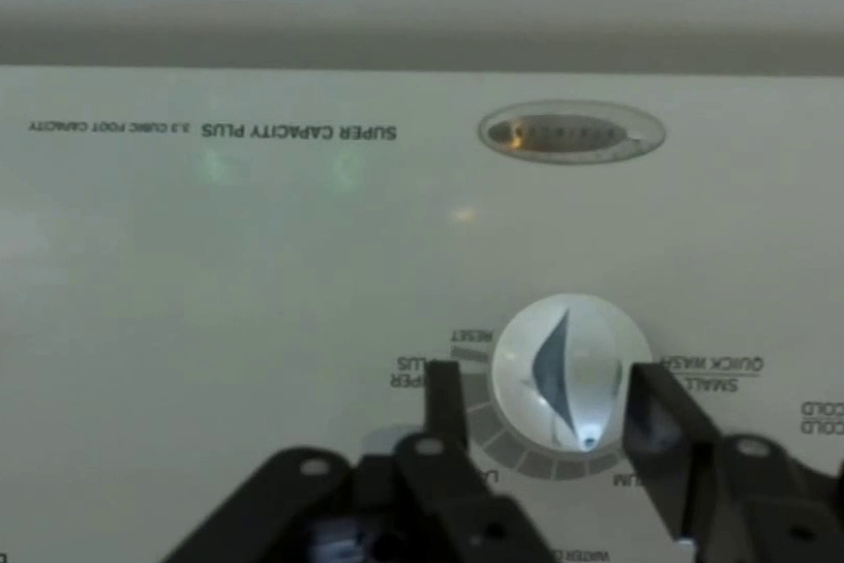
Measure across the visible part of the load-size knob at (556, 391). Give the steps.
True size ≈ 3.9 cm
Endpoints: (535, 445), (595, 296)
Apparent size = √((595 - 535)² + (445 - 296)²) = 161 px
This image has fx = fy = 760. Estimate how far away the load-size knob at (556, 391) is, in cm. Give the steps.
Depth = focal length · true size / apparent size = 760 · 3.9 / 161 = 18.4 cm
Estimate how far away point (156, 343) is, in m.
0.196
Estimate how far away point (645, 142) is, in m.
0.200
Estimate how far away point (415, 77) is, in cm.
20.6
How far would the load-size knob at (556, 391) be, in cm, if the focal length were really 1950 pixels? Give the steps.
Depth = focal length · true size / apparent size = 1950 · 3.9 / 161 = 47.2 cm
